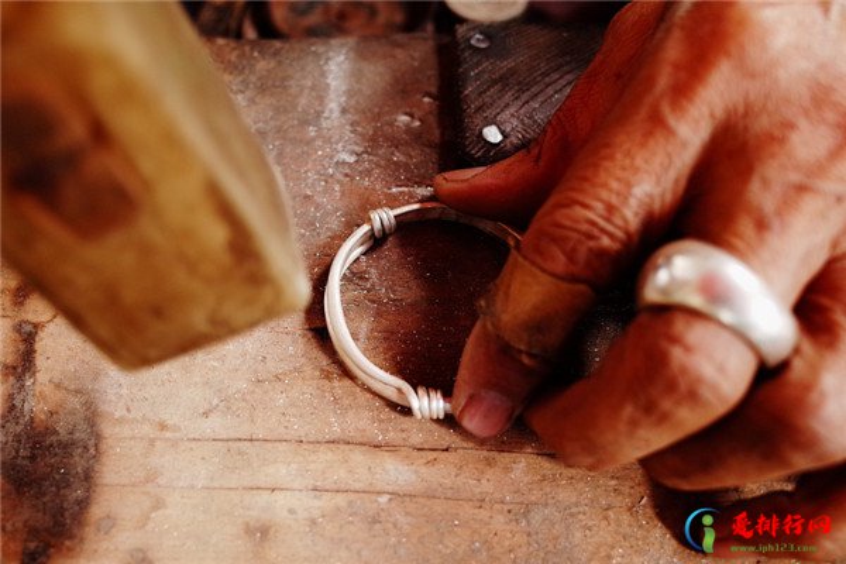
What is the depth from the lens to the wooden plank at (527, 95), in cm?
31.5
